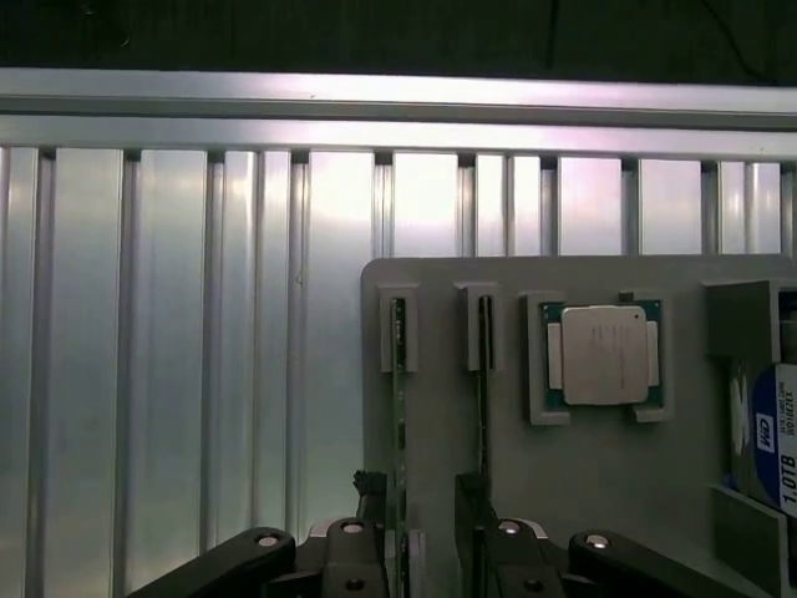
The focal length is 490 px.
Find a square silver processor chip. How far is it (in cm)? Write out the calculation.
Location: (604, 336)
Edge pixels: (605, 305), (605, 404)
Span in pixels = 404 − 305 = 99 px
Actual span ≈ 4.3 cm
Distance from the camera = focal length × actual span ÷ span in pixels = 490 × 4.3 ÷ 99 = 21.3 cm
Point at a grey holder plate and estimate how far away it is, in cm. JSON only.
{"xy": [620, 472], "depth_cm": 22.4}
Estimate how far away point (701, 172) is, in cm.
24.1
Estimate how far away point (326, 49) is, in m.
1.086
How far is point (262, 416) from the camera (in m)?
0.229
